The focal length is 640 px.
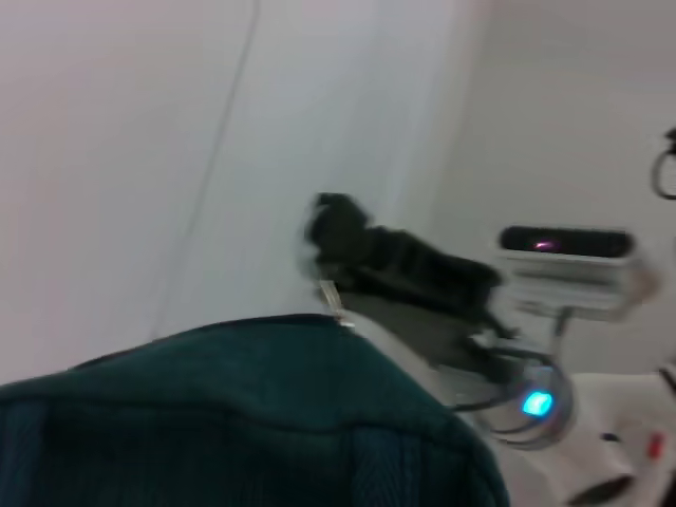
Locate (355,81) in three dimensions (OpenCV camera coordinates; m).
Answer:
(0.035, -0.262, 0.964)

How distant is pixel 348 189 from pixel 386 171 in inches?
6.92

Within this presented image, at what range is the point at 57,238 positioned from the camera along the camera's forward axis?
0.515m

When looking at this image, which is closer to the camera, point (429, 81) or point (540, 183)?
point (429, 81)

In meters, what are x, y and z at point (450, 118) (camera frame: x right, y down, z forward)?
(0.283, -0.329, 1.537)

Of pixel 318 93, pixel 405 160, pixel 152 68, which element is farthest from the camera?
pixel 405 160

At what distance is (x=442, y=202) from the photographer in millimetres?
1685

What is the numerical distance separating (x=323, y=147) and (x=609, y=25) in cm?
101.5

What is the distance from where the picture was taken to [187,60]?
1.963 ft

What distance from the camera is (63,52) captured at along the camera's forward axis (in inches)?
18.53

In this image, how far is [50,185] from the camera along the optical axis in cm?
49.3

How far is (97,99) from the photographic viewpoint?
0.512 m

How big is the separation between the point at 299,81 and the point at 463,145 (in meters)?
0.941

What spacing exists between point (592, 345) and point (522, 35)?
804 millimetres

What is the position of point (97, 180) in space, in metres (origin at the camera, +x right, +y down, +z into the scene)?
(-0.194, -0.064, 0.537)

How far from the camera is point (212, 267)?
74.0 cm

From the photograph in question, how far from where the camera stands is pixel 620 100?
5.118 feet

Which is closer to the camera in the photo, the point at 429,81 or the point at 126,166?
the point at 126,166

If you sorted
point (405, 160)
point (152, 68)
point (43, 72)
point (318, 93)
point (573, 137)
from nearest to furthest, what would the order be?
point (43, 72), point (152, 68), point (318, 93), point (405, 160), point (573, 137)

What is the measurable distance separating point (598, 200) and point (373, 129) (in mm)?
770

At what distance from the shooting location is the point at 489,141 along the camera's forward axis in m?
1.646

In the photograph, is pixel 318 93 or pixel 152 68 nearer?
pixel 152 68

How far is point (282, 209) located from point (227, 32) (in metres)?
0.272
